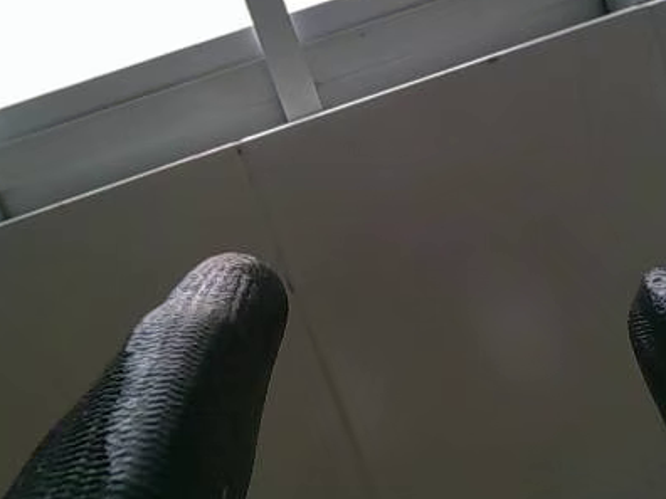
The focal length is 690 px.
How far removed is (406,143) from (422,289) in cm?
6.9

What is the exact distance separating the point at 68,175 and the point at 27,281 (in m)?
0.092

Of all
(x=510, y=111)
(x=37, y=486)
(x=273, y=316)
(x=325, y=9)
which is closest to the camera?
(x=37, y=486)

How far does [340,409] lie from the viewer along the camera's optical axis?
0.328m

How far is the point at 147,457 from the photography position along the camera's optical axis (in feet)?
0.211

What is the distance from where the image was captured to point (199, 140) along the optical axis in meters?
0.384

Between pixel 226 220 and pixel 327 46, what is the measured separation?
5.07 inches

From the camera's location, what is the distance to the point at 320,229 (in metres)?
0.309

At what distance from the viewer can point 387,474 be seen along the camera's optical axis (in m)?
0.337

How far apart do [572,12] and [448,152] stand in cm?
14.8

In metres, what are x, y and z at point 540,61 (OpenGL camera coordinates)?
(0.094, 0.085, -0.296)

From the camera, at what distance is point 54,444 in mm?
66

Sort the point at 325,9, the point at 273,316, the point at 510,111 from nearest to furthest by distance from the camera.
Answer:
the point at 273,316, the point at 510,111, the point at 325,9

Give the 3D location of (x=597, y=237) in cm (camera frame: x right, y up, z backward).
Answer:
(12.7, 0.5, -31.5)

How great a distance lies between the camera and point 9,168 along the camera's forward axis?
383 millimetres

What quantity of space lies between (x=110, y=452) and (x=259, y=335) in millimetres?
35

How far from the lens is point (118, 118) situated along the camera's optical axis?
1.252ft

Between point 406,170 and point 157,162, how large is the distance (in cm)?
15.3

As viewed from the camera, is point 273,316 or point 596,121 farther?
point 596,121

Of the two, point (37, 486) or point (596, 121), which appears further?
point (596, 121)

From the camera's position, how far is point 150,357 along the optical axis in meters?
0.074

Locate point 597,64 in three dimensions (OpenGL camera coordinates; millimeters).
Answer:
(122, 85, -297)
